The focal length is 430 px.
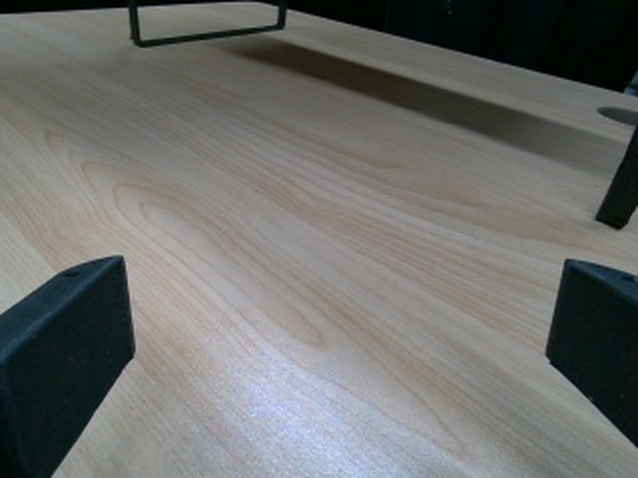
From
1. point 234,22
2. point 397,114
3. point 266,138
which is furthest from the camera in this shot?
point 234,22

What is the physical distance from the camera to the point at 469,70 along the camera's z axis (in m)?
0.637

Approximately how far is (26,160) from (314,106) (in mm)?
262

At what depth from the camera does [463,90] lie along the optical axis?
547 millimetres

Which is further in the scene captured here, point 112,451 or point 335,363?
point 335,363

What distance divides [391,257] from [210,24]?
61.0 centimetres

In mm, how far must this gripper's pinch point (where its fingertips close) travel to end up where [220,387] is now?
90

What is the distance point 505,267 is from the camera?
0.261 meters

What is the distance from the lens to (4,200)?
0.834 feet

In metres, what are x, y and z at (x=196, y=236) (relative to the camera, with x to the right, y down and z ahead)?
(-0.071, -0.002, 0.249)

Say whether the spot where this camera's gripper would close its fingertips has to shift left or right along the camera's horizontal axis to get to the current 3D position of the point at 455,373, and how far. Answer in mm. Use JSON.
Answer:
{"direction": "right", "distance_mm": 56}

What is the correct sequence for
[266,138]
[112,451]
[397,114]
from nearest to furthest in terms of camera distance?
[112,451], [266,138], [397,114]

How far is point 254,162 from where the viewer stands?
0.332 m

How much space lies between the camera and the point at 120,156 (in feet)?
1.033

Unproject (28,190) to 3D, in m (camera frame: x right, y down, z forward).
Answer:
(-0.185, -0.031, 0.266)

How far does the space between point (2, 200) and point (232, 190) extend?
0.140 metres

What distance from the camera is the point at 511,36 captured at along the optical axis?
5.904 feet

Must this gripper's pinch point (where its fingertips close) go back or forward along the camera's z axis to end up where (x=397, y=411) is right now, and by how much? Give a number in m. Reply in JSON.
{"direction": "forward", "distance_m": 0.061}

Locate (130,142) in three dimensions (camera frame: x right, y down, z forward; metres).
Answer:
(-0.149, -0.076, 0.334)

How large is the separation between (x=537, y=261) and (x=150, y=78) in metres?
0.411

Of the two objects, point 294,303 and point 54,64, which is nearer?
point 294,303

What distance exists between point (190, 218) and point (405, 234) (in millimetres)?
135

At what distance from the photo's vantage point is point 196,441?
0.503ft

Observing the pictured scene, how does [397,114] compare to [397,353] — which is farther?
[397,114]

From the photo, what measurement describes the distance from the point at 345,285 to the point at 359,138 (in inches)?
7.79

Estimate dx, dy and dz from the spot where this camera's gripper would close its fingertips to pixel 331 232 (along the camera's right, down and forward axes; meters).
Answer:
(0.004, -0.013, 0.157)

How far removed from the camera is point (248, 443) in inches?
6.10
